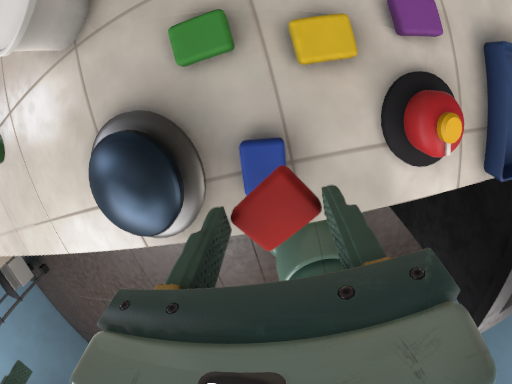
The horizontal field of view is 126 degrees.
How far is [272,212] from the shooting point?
0.146 meters

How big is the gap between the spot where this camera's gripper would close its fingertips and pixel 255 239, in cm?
2.5

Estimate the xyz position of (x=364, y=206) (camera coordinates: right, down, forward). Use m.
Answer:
(0.115, 0.015, 0.228)

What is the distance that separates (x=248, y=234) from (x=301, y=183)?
0.162 ft

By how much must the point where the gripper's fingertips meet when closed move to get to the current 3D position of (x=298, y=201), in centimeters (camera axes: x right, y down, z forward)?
(1.4, -0.6, -1.0)

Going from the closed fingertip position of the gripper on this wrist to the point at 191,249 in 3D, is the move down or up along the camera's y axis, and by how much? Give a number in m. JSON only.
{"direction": "down", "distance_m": 0.018}

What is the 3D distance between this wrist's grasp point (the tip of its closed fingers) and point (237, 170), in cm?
8.4

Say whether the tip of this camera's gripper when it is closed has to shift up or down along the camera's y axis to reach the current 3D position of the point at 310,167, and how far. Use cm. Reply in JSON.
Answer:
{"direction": "up", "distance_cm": 3.5}

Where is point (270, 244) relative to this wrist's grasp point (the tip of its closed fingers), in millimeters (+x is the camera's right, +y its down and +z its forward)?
(-2, 24, 5)

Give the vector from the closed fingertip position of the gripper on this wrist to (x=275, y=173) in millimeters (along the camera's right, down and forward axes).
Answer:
(0, -23, -11)

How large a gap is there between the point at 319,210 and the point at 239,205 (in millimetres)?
53

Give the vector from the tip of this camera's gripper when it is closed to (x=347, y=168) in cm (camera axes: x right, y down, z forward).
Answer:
(7.6, -3.4, 6.1)

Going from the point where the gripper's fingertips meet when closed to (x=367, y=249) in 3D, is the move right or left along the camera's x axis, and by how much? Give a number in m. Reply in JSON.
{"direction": "right", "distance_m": 0.031}

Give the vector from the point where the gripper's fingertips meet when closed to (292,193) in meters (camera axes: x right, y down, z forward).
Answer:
(0.010, -0.011, -0.012)

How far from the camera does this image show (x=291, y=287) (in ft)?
0.197

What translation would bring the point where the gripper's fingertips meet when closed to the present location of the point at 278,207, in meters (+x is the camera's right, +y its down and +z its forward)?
(0.002, -0.002, -0.007)

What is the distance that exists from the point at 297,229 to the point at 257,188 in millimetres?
38

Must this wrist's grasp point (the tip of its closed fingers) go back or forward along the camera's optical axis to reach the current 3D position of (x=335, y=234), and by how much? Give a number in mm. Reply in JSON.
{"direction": "back", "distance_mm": 44}

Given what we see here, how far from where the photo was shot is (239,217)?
0.150 meters

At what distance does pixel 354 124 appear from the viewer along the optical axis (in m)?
0.195
